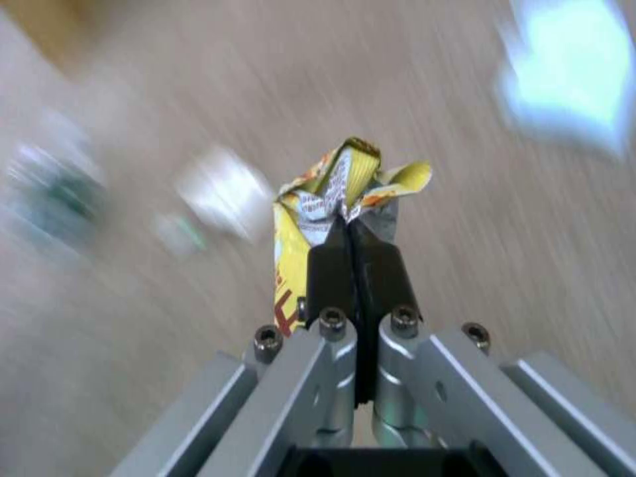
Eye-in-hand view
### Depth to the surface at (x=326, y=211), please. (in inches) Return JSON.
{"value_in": 6}

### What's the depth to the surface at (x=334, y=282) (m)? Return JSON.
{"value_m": 0.11}

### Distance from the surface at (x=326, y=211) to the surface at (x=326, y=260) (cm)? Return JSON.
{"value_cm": 3}

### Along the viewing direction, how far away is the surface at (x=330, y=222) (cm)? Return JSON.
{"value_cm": 14}

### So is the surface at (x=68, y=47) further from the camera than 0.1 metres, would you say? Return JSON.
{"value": true}

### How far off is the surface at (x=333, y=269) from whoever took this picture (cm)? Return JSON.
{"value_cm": 11}

